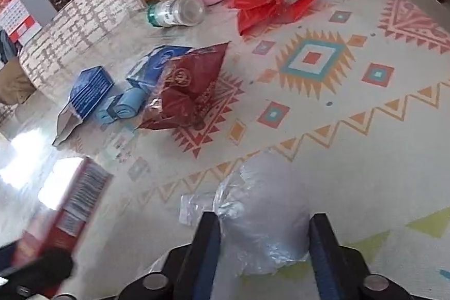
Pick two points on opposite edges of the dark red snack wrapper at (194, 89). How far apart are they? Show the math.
Real size ~ 4.2 cm
Edge pixels: (161, 73), (212, 99)
Size in the image = sqrt((212 - 161)**2 + (99 - 73)**2) = 57 px
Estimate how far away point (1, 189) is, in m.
0.384
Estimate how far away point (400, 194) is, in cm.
13.2
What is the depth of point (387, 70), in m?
0.186
